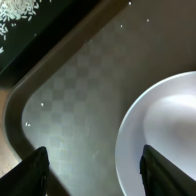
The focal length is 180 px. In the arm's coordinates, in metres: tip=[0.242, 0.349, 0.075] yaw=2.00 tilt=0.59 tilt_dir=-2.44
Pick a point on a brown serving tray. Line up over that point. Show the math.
Brown serving tray: pixel (60, 125)
Where the gripper would land: (106, 143)
Gap right in the image ≈ -0.048 m
Gap up in the image ≈ 0.018 m
Image right, in the arm's axes = (cos(yaw), sin(yaw)) = (cos(2.00), sin(2.00)) = (-0.416, 0.909)
Image up, in the arm's axes = (-sin(yaw), cos(yaw)) = (-0.909, -0.416)
Move = gap right × image right + gap up × image up = -0.048 × (-0.416, 0.909) + 0.018 × (-0.909, -0.416) = (0.004, -0.051) m
Goal = tip + move = (0.242, 0.349) + (0.004, -0.051) = (0.246, 0.298) m
Distance to move = √(0.004² + (-0.051)²) = 0.051 m
Lined up before the move (within 0.02 m)? 0.051 ≥ 0.02, so no
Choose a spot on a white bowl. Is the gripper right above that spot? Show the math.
White bowl: pixel (191, 135)
Where the gripper would land: (106, 143)
Gap right in the image ≈ 0.079 m
Gap up in the image ≈ 0.009 m
Image right, in the arm's axes = (cos(yaw), sin(yaw)) = (cos(2.00), sin(2.00)) = (-0.416, 0.909)
Image up, in the arm's axes = (-sin(yaw), cos(yaw)) = (-0.909, -0.416)
Move = gap right × image right + gap up × image up = 0.079 × (-0.416, 0.909) + 0.009 × (-0.909, -0.416) = (-0.041, 0.068) m
Goal = tip + move = (0.242, 0.349) + (-0.041, 0.068) = (0.201, 0.417) m
Distance to move = √((-0.041)² + 0.068²) = 0.079 m
Lined up (within 0.02 m)? 0.079 ≥ 0.02, so no
